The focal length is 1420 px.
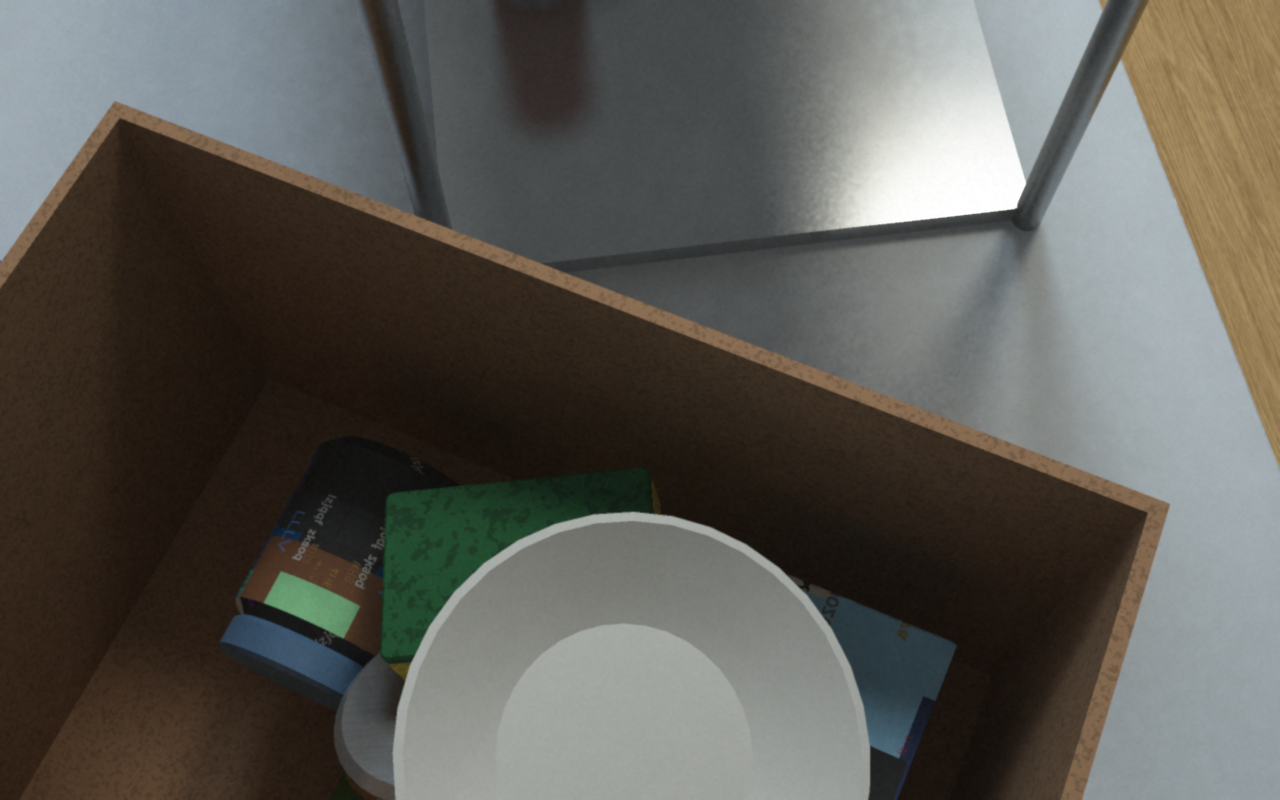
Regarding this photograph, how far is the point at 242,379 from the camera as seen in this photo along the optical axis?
0.668m

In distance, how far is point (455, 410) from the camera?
622mm

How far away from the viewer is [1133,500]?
43.9cm

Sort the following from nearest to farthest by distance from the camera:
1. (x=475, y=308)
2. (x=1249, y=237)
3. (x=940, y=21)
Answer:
(x=475, y=308)
(x=940, y=21)
(x=1249, y=237)

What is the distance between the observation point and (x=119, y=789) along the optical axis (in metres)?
0.616

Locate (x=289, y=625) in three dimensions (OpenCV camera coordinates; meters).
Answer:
(-0.133, 0.086, 0.539)

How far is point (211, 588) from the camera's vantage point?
0.653m

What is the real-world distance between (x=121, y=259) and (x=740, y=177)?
32.3cm

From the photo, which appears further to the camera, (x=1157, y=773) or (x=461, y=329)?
(x=1157, y=773)

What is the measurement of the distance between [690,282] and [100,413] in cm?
29.5

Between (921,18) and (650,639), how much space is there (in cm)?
43.7

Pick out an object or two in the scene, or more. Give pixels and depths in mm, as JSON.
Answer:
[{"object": "jar", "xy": [325, 571], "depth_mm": 543}]

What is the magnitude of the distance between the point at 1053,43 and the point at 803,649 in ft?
1.469

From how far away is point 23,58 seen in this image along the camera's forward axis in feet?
2.556

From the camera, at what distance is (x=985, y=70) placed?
0.759 meters

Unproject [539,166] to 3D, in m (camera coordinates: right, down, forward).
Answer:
(-0.052, -0.121, 0.735)

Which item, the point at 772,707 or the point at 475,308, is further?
the point at 475,308

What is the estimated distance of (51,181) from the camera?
74.7cm
